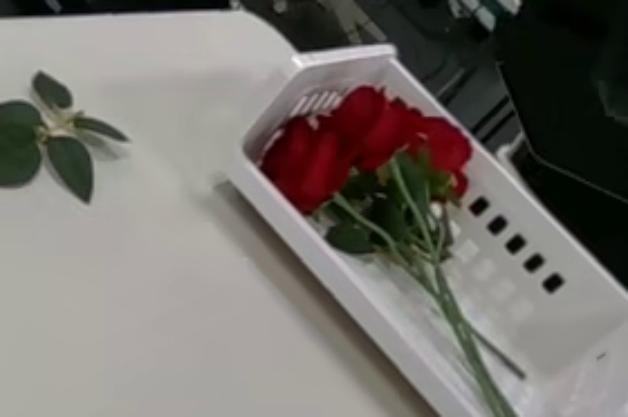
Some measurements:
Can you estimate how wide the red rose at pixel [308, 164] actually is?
73 mm.
